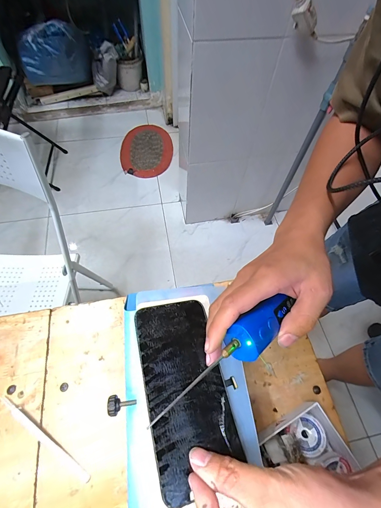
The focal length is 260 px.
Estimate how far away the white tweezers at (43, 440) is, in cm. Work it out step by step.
Edge pixels: (1, 396), (89, 480)
Real span parallel to the image plane ~ 15.8 cm
Apparent span = sqrt((89 - 1)**2 + (480 - 396)**2) = 122 px
Distance from the camera = focal length * real span / apparent span = 260 * 15.8 / 122 = 33.7 cm
